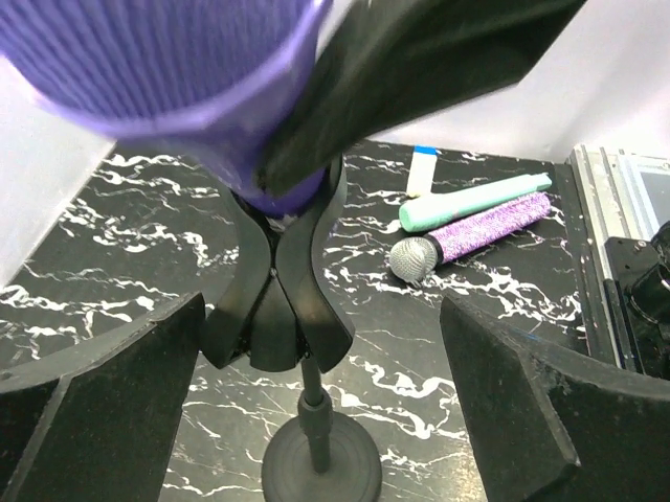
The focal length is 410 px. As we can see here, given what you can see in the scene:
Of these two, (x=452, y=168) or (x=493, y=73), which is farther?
(x=452, y=168)

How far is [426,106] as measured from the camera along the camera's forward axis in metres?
0.102

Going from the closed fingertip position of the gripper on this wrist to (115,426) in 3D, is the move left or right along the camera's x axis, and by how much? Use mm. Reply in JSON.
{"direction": "left", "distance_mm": 44}

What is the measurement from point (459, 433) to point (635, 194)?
46.3cm

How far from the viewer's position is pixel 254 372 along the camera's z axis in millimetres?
444

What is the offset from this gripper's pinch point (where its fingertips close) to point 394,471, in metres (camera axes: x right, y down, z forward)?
(0.065, 0.187, 0.235)

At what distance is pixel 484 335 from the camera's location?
0.360 ft

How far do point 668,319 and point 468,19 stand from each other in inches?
20.86

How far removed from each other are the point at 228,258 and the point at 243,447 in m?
0.233

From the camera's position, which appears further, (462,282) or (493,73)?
(462,282)

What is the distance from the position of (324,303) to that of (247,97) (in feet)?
0.276

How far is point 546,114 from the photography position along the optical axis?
61.9 centimetres

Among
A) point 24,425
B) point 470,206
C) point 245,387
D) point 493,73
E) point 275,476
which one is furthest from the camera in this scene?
point 470,206

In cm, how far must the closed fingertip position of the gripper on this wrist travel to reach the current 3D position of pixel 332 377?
31.2

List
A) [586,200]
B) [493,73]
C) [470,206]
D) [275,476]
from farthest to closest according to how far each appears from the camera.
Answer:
[586,200] → [470,206] → [275,476] → [493,73]

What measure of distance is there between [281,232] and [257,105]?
0.212 ft

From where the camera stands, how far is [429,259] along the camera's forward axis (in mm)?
483

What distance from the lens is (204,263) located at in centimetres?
53.2

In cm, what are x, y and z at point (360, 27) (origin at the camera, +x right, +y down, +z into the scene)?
(0.6, -4.0, 7.2)

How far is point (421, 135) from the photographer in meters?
0.666

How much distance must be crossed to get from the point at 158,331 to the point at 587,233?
607mm

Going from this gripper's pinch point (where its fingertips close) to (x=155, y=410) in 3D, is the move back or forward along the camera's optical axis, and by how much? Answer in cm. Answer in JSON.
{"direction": "back", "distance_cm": 4.2}

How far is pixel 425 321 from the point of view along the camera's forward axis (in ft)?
1.568

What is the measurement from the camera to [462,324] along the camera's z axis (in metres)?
0.127

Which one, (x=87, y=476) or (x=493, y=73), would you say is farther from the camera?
(x=493, y=73)

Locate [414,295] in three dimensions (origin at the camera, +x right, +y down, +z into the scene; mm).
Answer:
(105, 50, 499)

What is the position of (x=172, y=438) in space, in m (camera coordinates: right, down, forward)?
(-0.046, 0.055, 0.121)
